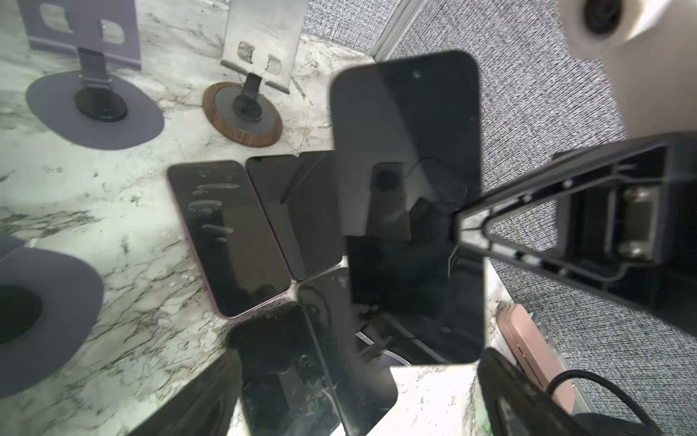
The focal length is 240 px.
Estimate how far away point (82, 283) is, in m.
0.170
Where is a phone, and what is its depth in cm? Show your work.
Position in the image: (243, 267)
Edge pixels: (201, 162), (258, 305)
Apparent size = √((258 − 201)² + (305 − 162)²) = 154 px
Real size ≈ 14.5 cm
Distance = focal length × real size ÷ apparent size = 240 × 14.5 ÷ 154 = 22.6 cm
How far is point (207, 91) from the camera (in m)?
0.293
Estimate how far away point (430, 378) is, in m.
0.308
